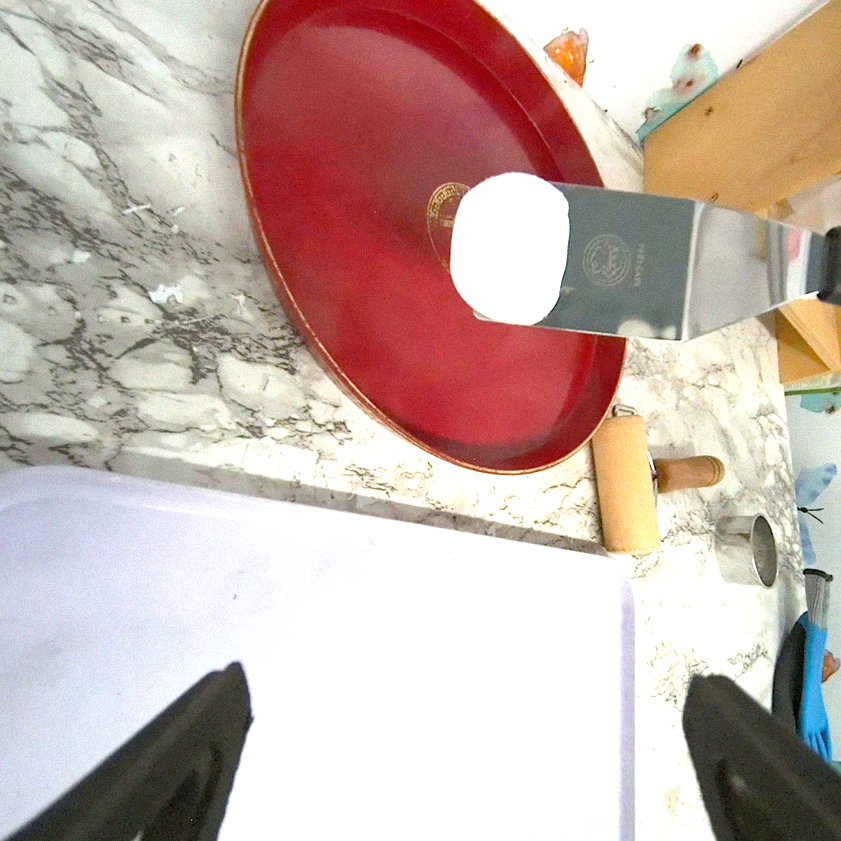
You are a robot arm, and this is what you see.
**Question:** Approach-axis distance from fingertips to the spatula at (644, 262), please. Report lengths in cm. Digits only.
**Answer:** 13.3

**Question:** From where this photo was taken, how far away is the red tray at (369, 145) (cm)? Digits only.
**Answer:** 27.5

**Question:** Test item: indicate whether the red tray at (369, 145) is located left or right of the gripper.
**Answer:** left

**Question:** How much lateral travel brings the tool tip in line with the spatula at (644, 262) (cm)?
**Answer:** right by 7.2

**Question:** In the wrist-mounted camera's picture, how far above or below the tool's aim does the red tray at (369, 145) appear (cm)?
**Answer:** up by 10.2

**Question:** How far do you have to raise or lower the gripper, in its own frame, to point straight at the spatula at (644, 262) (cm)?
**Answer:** up by 5.9

